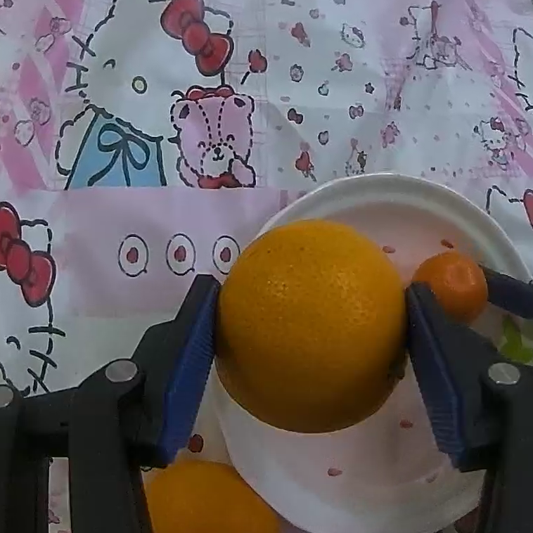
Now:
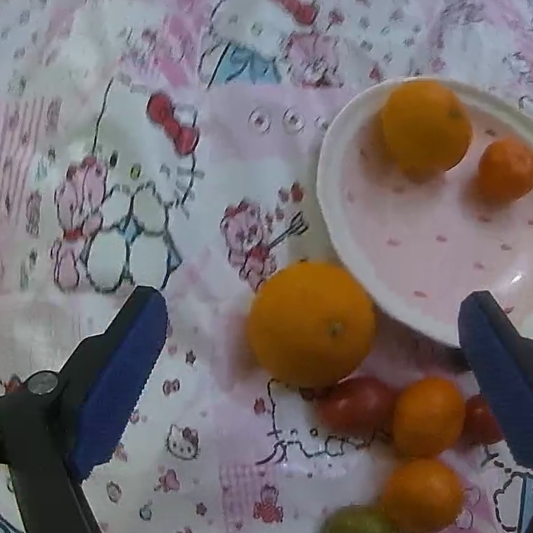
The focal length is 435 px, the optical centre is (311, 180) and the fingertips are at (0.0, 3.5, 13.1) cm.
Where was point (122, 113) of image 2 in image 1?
out of view
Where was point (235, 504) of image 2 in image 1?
out of view
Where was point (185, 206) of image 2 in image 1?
[45, 384]
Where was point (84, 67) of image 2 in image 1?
out of view
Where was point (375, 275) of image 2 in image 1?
[282, 468]
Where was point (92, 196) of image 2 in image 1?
out of view
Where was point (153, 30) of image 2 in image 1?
out of view
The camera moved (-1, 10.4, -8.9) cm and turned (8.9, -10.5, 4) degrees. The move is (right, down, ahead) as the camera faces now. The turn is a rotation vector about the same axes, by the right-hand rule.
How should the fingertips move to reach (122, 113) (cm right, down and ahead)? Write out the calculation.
Match in image 1: out of view, so can't triangulate
Depth ≈ 24.7 cm
Right of the camera ≈ -11.6 cm
Down from the camera ≈ -4.1 cm
Offset = (right, down, depth) - fingertips = (-11.6, -4.1, 24.7) - (0.0, 3.5, 13.1) = (-11.6, -7.6, 11.6) cm
Between the fingers? no
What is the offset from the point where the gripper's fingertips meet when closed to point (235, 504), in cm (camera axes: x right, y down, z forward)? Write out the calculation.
Match in image 1: out of view, so can't triangulate
Depth ≈ 16.5 cm
Right of the camera ≈ -3.7 cm
Down from the camera ≈ 15.7 cm
Offset = (right, down, depth) - fingertips = (-3.7, 15.7, 16.5) - (0.0, 3.5, 13.1) = (-3.7, 12.2, 3.4) cm
Between the fingers? no
